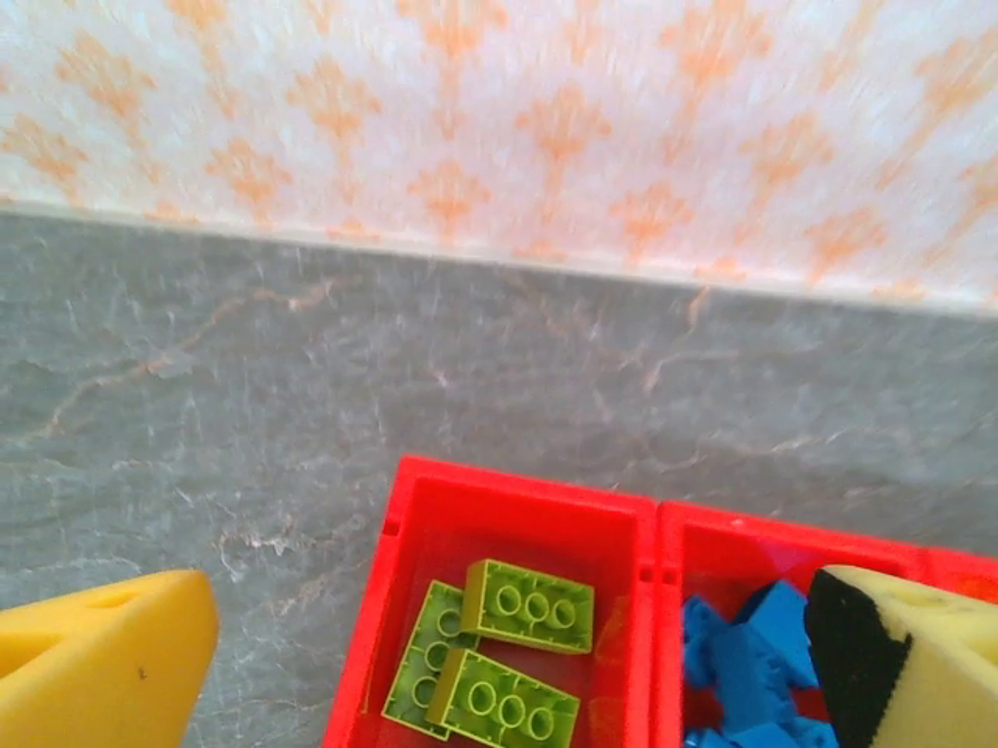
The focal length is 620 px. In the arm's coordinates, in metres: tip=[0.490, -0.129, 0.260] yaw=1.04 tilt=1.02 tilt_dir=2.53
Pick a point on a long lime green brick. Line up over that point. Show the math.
Long lime green brick: at (493, 705)
Spot straight below the gripper: (447, 702)
Gap right in the picture ≈ 0.020 m
Gap up in the picture ≈ 0.000 m
Picture right, in the arm's axes = (cos(yaw), sin(yaw)) = (cos(1.04), sin(1.04)) = (0.506, 0.862)
Picture up, in the arm's axes = (-sin(yaw), cos(yaw)) = (-0.862, 0.506)
Move = gap right × picture right + gap up × picture up = 0.020 × (0.506, 0.862) + 0.000 × (-0.862, 0.506) = (0.010, 0.017) m
New position = tip + move = (0.490, -0.129) + (0.010, 0.017) = (0.500, -0.112) m
Distance to move = √(0.010² + 0.017²) = 0.01972 m
Lined up to begin with (within 0.02 m)? 0.01972 < 0.02, so yes
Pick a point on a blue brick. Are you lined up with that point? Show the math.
Blue brick: at (702, 622)
Spot straight below the gripper: (447, 702)
Gap right in the picture ≈ 0.124 m
Gap up in the picture ≈ 0.037 m
Picture right, in the arm's axes = (cos(yaw), sin(yaw)) = (cos(1.04), sin(1.04)) = (0.506, 0.862)
Picture up, in the arm's axes = (-sin(yaw), cos(yaw)) = (-0.862, 0.506)
Move = gap right × picture right + gap up × picture up = 0.124 × (0.506, 0.862) + 0.037 × (-0.862, 0.506) = (0.031, 0.126) m
New position = tip + move = (0.490, -0.129) + (0.031, 0.126) = (0.521, -0.003) m
Distance to move = √(0.031² + 0.126²) = 0.130 m
Lined up (within 0.02 m)? 0.130 ≥ 0.02, so no
